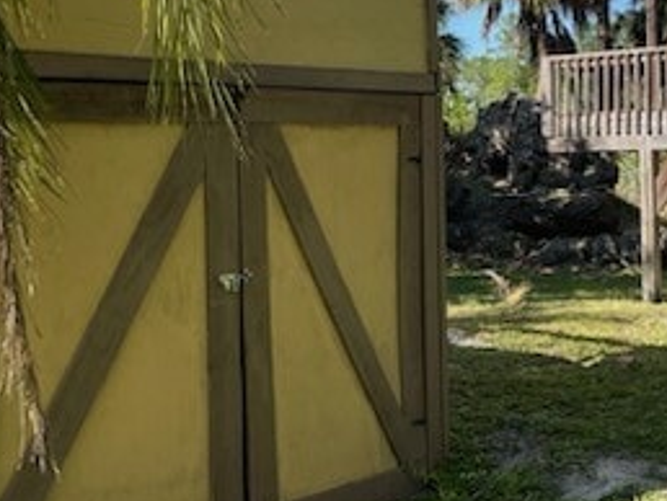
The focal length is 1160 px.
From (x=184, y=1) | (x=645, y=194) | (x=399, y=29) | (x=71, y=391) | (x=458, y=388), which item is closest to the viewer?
(x=184, y=1)

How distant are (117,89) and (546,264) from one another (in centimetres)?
1364

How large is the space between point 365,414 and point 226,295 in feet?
3.75

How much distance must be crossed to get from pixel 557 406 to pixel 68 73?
15.2 ft

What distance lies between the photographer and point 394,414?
6.37 metres

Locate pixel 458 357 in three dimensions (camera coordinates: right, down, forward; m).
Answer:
(1.14, 0.96, 10.44)

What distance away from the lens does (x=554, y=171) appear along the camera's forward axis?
64.1 ft

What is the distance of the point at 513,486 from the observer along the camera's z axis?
6445 mm

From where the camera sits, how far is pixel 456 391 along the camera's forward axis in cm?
889

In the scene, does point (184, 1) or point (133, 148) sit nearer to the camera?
point (184, 1)

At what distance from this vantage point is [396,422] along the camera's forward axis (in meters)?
6.39

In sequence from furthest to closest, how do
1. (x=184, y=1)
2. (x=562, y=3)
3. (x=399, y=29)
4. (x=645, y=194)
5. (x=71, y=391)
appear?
(x=562, y=3)
(x=645, y=194)
(x=399, y=29)
(x=71, y=391)
(x=184, y=1)

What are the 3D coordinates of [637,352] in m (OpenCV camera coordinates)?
(2.76, 0.93, 10.37)

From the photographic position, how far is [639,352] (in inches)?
408

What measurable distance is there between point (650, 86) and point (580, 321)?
11.2 feet

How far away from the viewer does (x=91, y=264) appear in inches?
204

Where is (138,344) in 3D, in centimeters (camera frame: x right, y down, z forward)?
(-87, 42, 533)

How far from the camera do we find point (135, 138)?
531 cm

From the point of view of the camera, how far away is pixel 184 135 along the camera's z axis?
5460mm

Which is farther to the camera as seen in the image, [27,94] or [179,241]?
[179,241]

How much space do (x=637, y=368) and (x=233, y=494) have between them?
5021 mm

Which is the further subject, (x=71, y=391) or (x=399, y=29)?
(x=399, y=29)

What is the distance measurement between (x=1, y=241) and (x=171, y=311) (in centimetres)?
241
